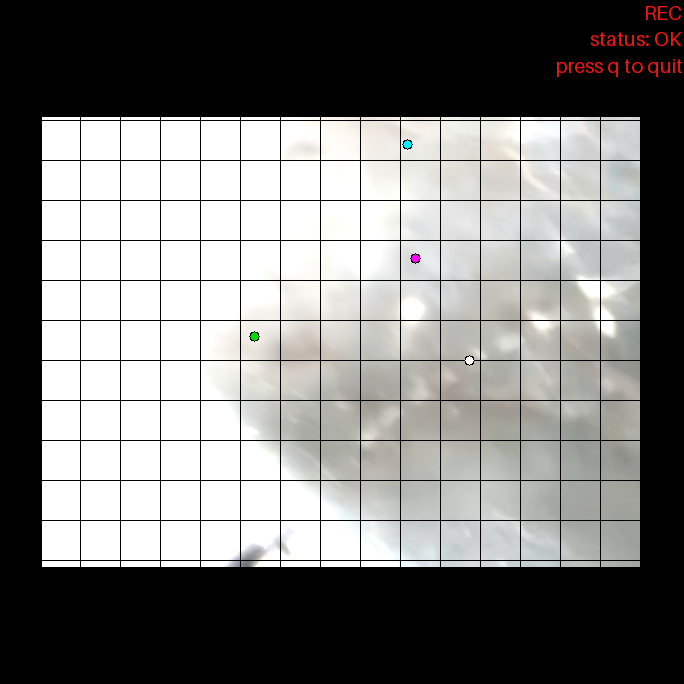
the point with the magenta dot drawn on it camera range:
14.3 centimetres
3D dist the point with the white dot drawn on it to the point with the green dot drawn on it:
4.2 centimetres
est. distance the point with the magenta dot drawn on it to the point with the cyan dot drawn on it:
2.2 centimetres
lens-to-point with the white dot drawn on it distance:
14.7 centimetres
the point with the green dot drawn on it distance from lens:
14.4 centimetres
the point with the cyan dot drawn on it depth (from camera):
13.9 centimetres
